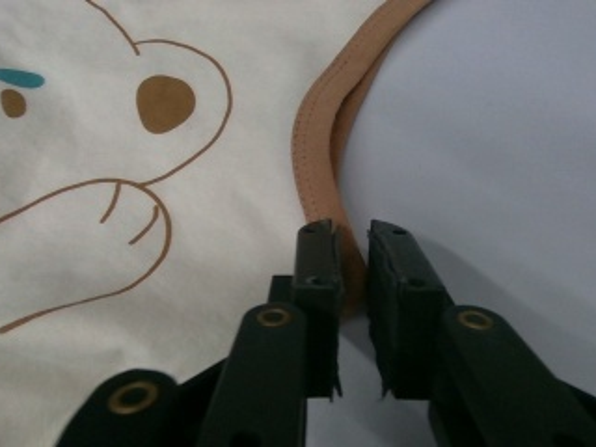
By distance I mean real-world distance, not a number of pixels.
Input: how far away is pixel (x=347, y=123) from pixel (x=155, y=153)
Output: Going straight from pixel (x=155, y=153) to pixel (x=347, y=123) covers 6.1 centimeters.
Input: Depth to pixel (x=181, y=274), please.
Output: The range from the camera to pixel (x=181, y=274) is 11.0 centimeters.
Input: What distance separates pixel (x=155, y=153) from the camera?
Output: Pixel (x=155, y=153) is at a depth of 13.0 centimeters.
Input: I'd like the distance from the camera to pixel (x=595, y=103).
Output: The z-distance from the camera to pixel (x=595, y=103) is 11.7 centimeters.
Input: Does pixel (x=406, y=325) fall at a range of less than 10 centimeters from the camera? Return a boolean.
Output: True
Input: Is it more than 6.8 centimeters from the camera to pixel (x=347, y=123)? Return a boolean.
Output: True
